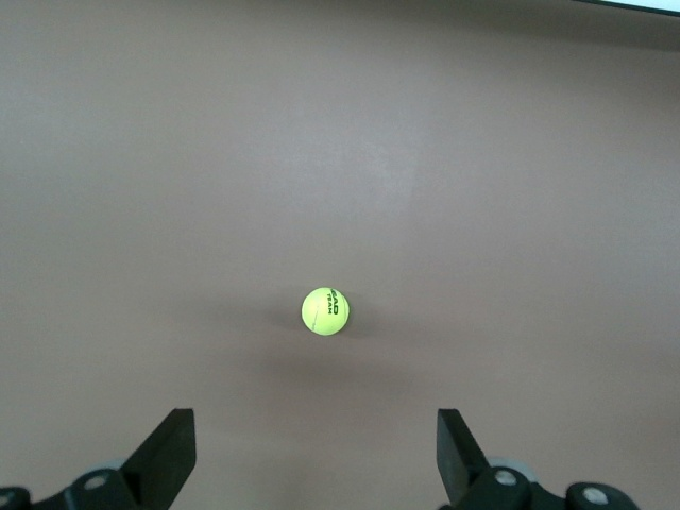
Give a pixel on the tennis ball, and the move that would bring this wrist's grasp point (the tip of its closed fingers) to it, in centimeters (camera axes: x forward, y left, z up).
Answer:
[326,310], offset (38.8, 1.2, -0.6)

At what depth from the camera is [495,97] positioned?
1.906 feet

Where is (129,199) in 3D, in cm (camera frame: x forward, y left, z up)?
(60.0, 31.4, 8.9)

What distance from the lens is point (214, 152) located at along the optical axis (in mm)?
593

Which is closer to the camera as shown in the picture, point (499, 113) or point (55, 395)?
point (499, 113)

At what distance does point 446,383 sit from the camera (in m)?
0.618

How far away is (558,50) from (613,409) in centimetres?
53.4

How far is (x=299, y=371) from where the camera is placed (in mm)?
620

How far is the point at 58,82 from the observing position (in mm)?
586

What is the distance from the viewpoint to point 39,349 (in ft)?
2.041

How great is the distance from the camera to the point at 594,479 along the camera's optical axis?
0.626m

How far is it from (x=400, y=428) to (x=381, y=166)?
394 millimetres

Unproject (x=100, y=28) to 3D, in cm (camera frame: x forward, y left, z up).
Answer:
(57.8, 34.4, 32.8)

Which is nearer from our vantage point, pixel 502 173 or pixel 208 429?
pixel 502 173

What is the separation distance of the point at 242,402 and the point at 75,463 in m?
0.284

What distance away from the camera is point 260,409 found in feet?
2.052

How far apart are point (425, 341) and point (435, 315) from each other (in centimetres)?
4.3
